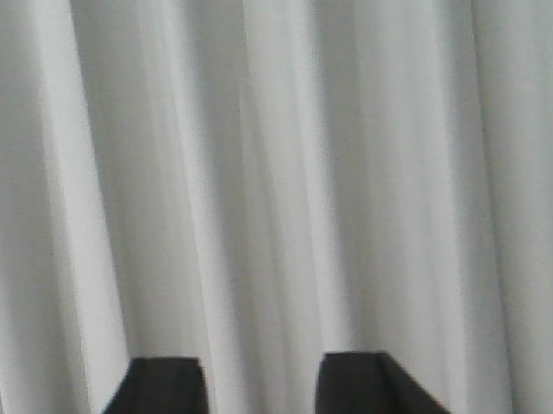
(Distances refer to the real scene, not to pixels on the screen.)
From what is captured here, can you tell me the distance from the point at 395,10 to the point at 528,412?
47.9 centimetres

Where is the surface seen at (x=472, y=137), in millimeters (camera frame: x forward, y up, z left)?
(681, 73, -207)

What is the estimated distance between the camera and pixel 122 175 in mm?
727

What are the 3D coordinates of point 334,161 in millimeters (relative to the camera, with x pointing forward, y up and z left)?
(692, 49, -64)

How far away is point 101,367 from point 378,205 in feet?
1.25

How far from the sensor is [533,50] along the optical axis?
2.216ft

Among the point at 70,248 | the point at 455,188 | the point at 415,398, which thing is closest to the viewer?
the point at 415,398

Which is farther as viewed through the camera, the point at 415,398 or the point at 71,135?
the point at 71,135

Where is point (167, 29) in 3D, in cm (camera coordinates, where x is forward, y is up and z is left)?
(68.4, 19.2, 11.9)

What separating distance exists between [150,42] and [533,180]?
1.465 ft

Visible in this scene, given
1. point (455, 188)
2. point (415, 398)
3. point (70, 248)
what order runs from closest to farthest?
1. point (415, 398)
2. point (455, 188)
3. point (70, 248)

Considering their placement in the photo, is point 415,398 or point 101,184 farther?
point 101,184

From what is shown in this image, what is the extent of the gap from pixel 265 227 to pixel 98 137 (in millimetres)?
216

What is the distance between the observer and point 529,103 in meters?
0.69

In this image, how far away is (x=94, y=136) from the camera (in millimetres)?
701

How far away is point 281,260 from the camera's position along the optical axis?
2.382 ft

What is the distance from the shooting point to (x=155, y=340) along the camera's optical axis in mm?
764

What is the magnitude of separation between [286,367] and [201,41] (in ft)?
1.28

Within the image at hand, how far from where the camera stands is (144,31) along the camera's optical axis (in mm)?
705

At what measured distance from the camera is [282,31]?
688mm

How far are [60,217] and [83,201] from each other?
4.9 centimetres

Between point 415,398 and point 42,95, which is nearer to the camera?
point 415,398

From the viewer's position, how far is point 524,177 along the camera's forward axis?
698 mm
